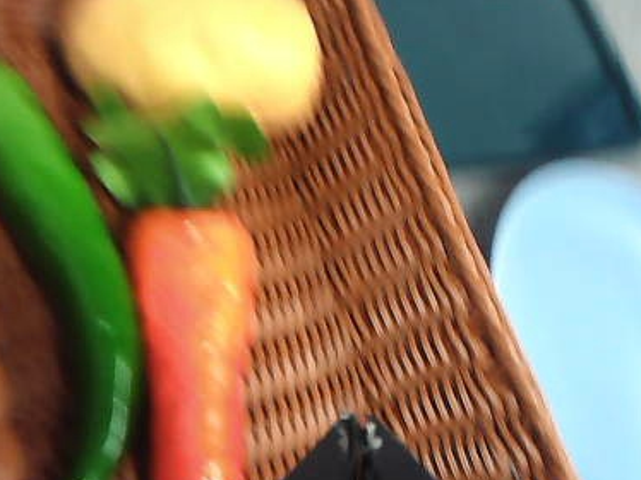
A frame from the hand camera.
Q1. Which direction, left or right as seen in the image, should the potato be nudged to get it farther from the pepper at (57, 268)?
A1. right

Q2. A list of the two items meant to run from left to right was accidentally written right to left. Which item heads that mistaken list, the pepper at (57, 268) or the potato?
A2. the potato

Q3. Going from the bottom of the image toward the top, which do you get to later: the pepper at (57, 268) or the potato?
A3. the potato

